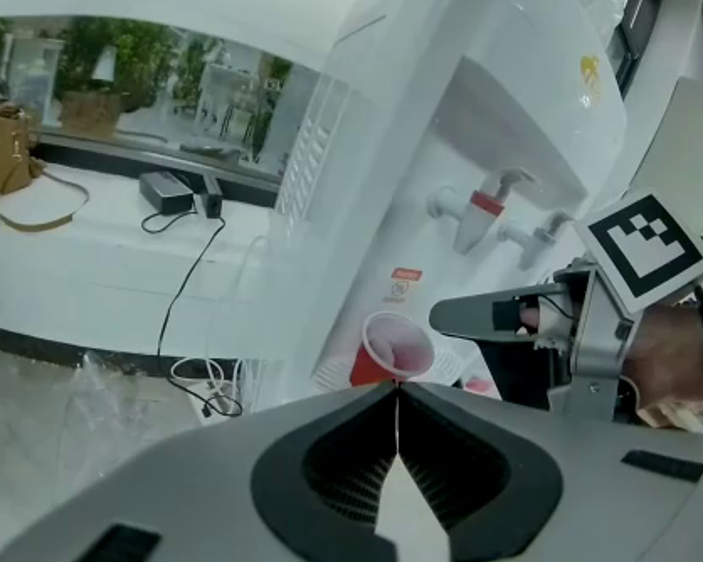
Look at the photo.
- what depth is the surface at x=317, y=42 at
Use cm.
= 51.9
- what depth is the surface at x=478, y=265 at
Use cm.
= 27.0
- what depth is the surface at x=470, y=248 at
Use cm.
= 17.5
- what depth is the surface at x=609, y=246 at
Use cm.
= 9.9
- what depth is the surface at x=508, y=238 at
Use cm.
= 24.6
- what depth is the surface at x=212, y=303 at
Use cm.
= 50.3
